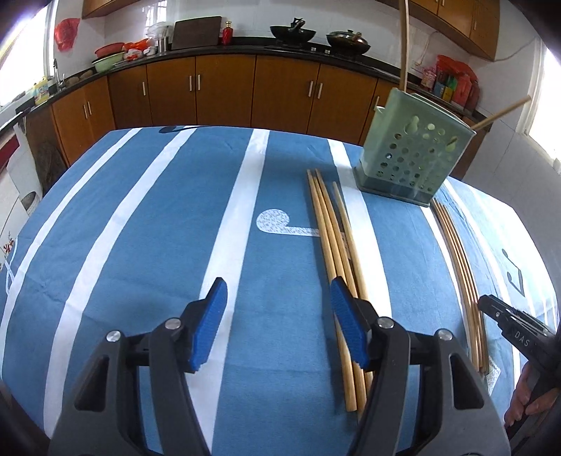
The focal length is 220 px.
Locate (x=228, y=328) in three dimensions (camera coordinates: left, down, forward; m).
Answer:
(0.037, 0.071, 0.140)

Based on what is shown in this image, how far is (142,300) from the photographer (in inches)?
5.53

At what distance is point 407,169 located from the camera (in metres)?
0.239

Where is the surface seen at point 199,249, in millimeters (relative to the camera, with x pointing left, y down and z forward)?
(71, 19, 181)

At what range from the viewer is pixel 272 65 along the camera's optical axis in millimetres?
1010

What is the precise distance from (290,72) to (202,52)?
1.860 ft

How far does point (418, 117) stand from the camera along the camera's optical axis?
18.0 centimetres

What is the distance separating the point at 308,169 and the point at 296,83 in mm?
1141

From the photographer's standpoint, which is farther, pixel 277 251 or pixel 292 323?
pixel 277 251

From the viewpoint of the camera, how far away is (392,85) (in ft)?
3.345

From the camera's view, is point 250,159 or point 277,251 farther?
point 250,159

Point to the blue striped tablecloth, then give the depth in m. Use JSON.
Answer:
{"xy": [140, 245], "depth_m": 0.173}

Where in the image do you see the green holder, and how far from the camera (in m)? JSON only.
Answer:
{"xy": [410, 157], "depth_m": 0.225}

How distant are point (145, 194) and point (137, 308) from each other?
141 millimetres

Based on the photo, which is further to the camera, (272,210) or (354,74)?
(354,74)

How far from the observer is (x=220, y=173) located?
0.845 feet

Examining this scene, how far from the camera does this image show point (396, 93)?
0.558 ft

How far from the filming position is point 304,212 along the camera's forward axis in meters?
0.230

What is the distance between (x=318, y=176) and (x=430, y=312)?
21.1 centimetres
